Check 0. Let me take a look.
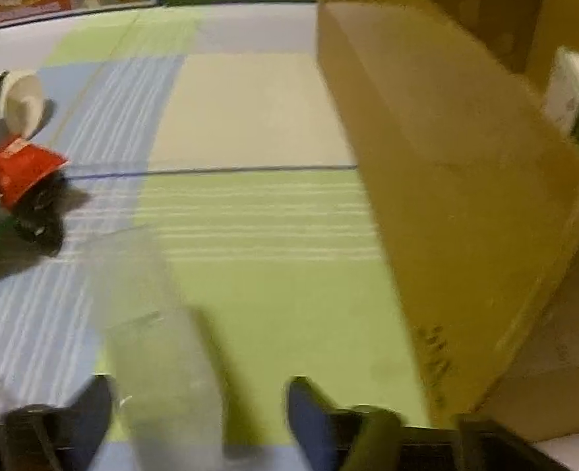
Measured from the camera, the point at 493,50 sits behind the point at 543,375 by 0.27 m.
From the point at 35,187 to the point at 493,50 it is 0.39 m.
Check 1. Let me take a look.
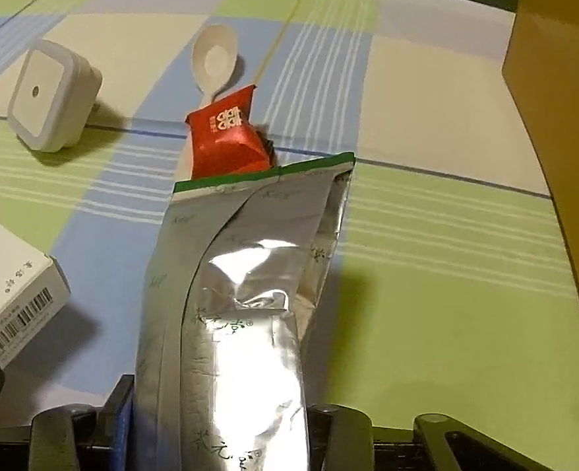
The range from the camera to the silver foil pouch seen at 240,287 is 0.12 m.
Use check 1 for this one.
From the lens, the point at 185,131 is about 0.30 m away.
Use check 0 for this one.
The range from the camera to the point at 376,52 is 0.23 m.
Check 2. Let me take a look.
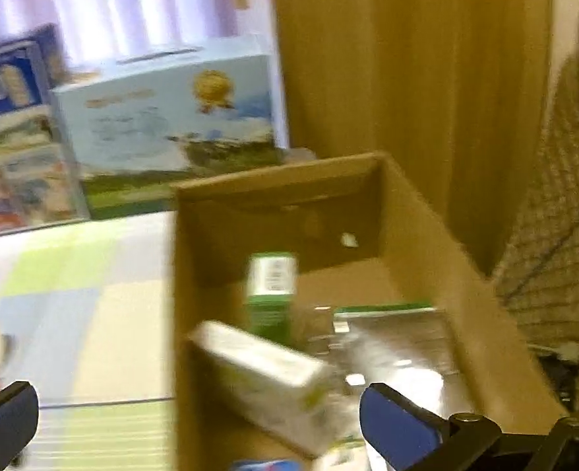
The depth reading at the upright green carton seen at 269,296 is 0.35 m.
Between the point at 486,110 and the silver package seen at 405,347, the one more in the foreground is the silver package seen at 405,347.
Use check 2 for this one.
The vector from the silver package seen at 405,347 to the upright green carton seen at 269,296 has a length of 0.12 m.
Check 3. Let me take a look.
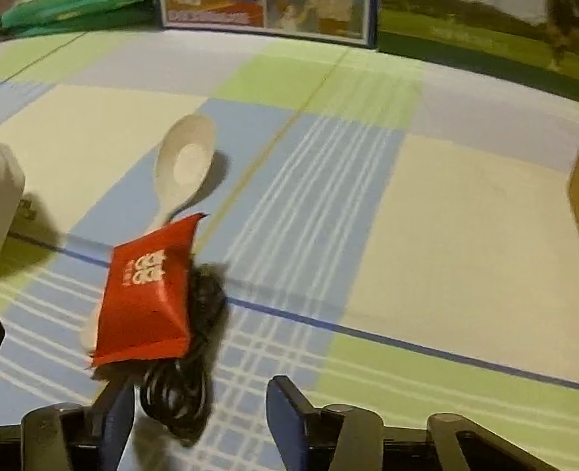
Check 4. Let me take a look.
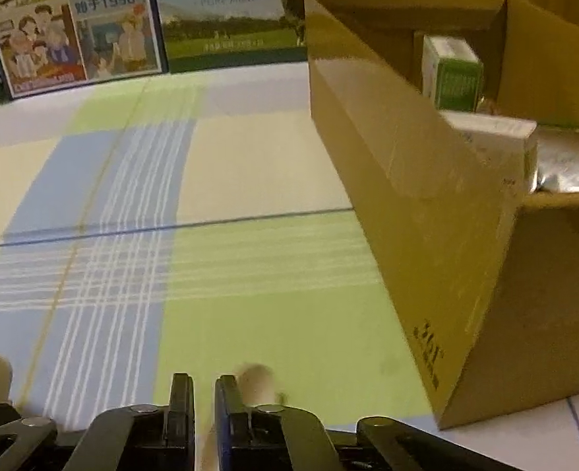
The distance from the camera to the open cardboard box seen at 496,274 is 0.16 m.
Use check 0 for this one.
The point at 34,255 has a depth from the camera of 0.24 m.
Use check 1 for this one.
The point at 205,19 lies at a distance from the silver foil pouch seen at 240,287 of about 0.37 m.
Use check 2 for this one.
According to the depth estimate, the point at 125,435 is 0.38 m from the camera.
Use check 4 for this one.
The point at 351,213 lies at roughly 0.36 m from the camera.
